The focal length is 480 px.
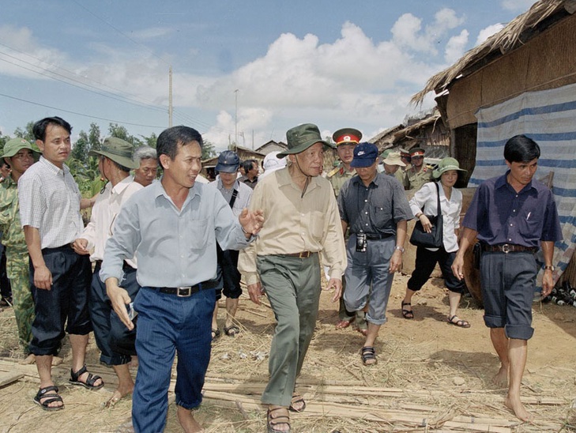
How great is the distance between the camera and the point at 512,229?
3.82 m

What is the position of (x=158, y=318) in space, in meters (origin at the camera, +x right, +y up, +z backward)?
(-0.80, -0.62, -2.96)

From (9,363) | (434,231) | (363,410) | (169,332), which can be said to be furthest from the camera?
(434,231)

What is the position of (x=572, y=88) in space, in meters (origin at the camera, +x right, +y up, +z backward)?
(3.60, 1.61, -6.09)

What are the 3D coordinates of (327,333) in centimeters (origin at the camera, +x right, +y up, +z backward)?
(48, -141, -580)

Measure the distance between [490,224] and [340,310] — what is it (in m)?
2.69

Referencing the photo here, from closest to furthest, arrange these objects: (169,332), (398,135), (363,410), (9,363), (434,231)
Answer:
(169,332) → (363,410) → (9,363) → (434,231) → (398,135)

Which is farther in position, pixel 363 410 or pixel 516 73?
pixel 516 73

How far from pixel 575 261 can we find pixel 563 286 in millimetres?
412

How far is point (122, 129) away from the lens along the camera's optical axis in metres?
59.4

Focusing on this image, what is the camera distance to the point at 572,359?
478cm

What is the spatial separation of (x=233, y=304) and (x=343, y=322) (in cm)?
140

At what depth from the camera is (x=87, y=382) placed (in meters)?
4.31

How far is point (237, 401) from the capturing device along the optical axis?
3.86 m

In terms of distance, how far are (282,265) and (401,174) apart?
578 centimetres

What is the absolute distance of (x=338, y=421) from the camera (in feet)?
11.7

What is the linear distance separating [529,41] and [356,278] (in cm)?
455

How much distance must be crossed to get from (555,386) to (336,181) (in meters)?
3.64

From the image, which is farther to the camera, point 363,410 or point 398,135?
point 398,135

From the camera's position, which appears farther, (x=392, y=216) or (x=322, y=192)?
(x=392, y=216)

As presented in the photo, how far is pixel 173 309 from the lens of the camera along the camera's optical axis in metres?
2.96

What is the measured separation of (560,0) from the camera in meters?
5.31

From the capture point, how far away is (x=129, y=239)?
117 inches
